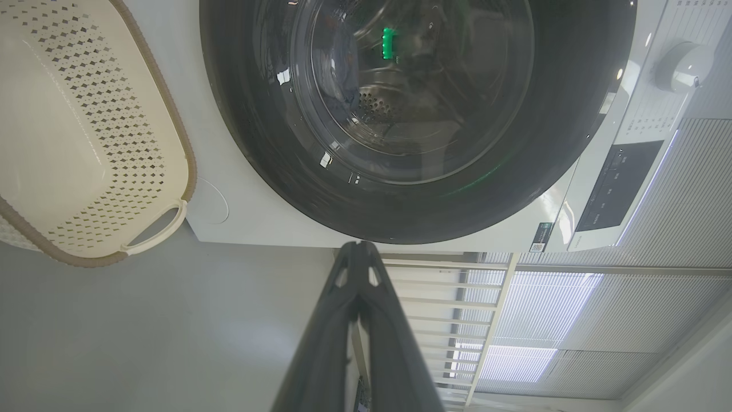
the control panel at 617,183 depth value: 384 mm
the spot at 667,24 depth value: 271 mm
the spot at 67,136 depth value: 350 mm
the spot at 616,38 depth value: 248 mm
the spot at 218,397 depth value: 640 mm
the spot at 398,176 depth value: 409 mm
